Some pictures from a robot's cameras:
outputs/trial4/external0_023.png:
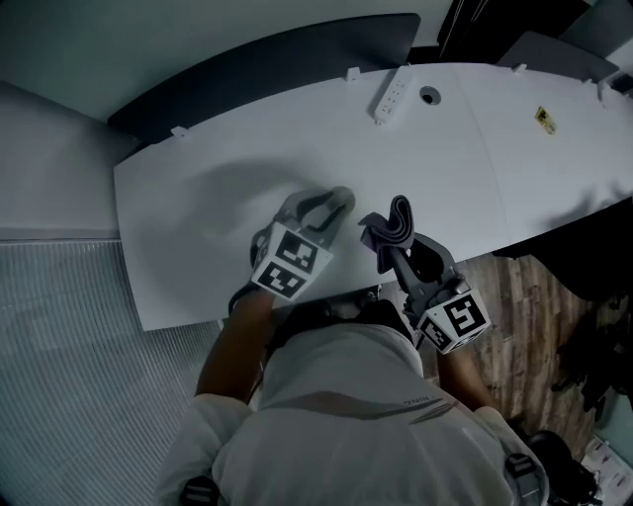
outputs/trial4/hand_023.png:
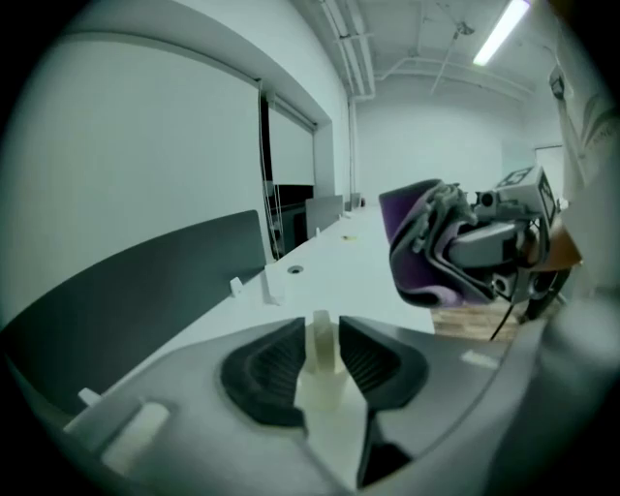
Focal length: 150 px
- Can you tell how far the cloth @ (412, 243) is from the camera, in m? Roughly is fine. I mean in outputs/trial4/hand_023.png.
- 0.1 metres
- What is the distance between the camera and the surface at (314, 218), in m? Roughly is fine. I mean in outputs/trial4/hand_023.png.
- 0.9 metres
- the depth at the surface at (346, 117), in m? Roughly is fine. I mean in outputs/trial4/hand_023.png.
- 1.8 metres
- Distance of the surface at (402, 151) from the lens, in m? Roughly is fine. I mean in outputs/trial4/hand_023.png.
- 2.0 metres
